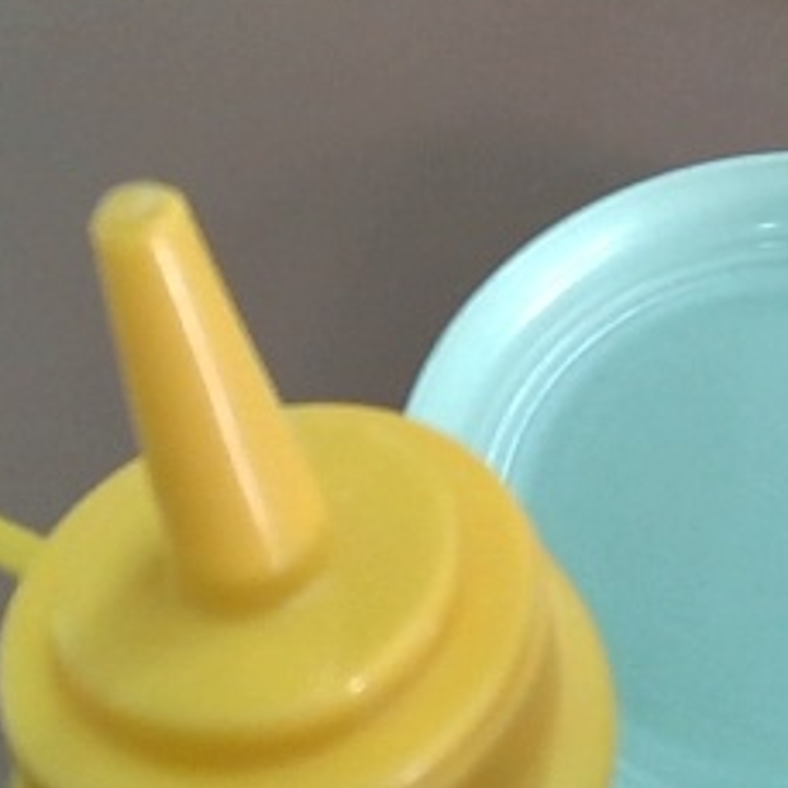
**Should a rope on the nozzle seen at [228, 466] be pulled rightwards to centre it in the frame?**
yes

**To slide the nozzle to the nearest side edge of the photo, which way should it move, right or left?**
left

**With y pointing up, when moving the mouse from the yellow squeeze bottle seen at [304, 689] to the nozzle, is the vertical offset negative or positive?**
positive

